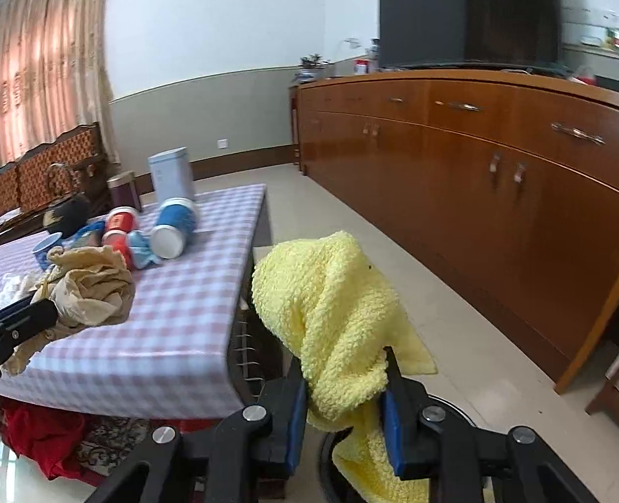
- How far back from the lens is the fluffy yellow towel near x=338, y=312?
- approx. 3.8 in
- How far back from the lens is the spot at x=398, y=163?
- approx. 46.3 in
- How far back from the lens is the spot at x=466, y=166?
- approx. 32.1 in
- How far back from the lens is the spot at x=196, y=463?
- approx. 2.3 in
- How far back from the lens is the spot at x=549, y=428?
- approx. 18.7 in
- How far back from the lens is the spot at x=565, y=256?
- approx. 21.0 in
